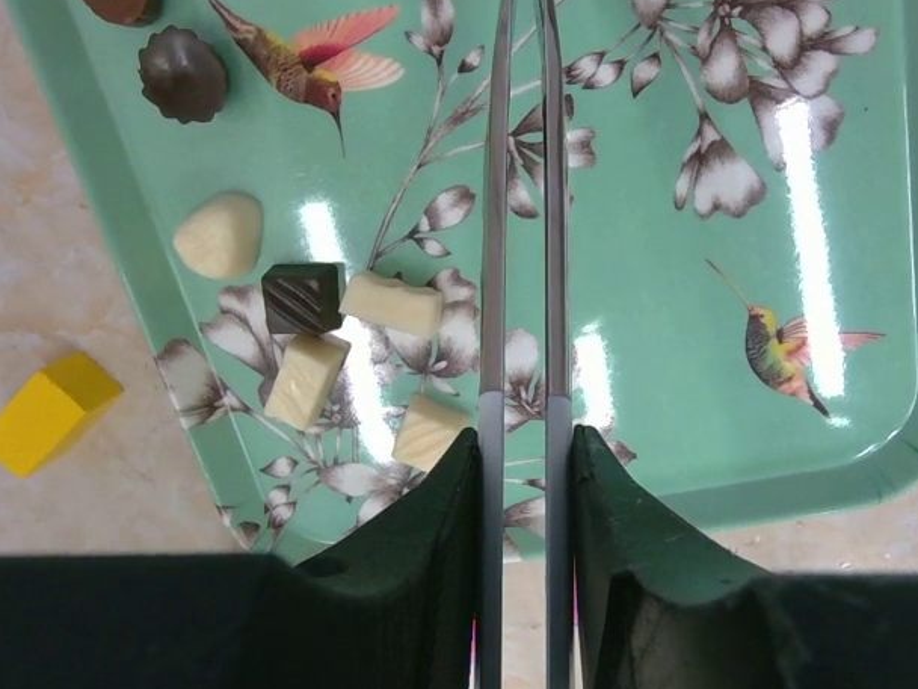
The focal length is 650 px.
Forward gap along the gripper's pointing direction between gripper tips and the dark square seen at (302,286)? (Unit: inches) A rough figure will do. 4 inches
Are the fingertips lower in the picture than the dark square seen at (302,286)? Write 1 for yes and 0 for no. 1
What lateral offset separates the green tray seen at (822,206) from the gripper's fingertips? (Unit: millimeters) 107 millimeters to the right
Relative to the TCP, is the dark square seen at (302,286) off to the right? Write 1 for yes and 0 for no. 0
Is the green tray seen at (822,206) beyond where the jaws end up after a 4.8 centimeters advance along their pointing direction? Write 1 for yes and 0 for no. 1
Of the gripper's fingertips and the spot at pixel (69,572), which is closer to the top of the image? the gripper's fingertips
